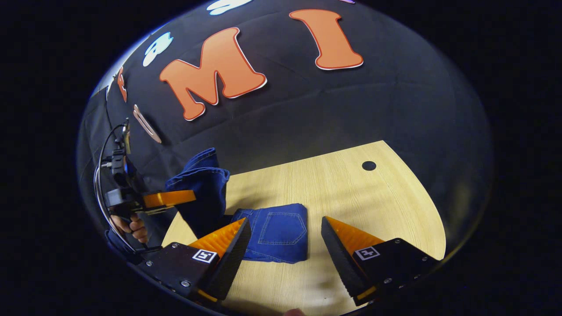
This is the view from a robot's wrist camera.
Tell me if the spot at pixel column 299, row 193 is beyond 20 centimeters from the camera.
yes

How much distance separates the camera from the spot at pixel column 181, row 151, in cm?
56.1 centimeters.

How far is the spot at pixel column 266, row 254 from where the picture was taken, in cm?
27.5 centimeters, roughly.

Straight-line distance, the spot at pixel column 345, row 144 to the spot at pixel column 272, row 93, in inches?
The distance is about 15.1 inches.

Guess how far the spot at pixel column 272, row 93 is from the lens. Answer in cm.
Somewhere near 38.3 centimeters.

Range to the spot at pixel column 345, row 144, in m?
Looks like 0.561 meters.

